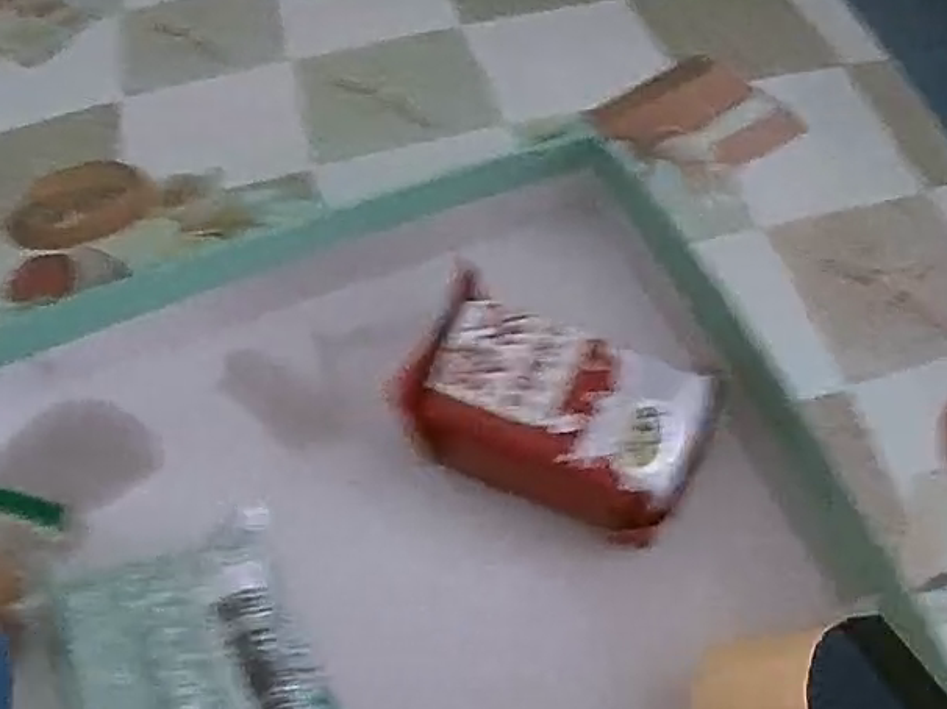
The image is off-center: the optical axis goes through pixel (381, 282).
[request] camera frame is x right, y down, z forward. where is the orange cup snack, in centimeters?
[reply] (7.5, 7.7, 18.1)
